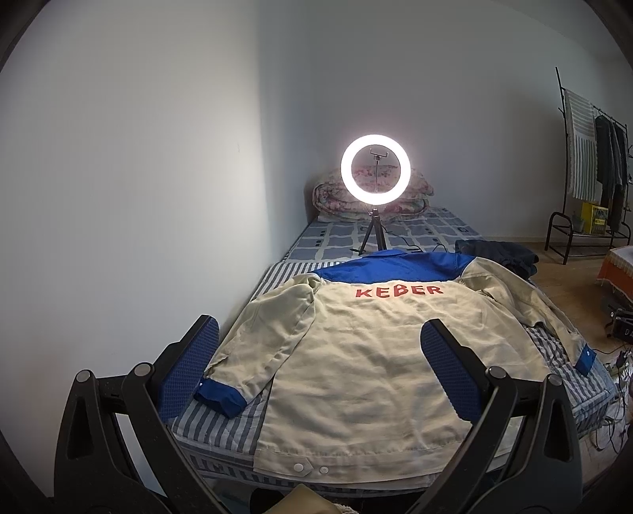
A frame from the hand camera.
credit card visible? No
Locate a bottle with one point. Bottle not found
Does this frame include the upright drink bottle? No
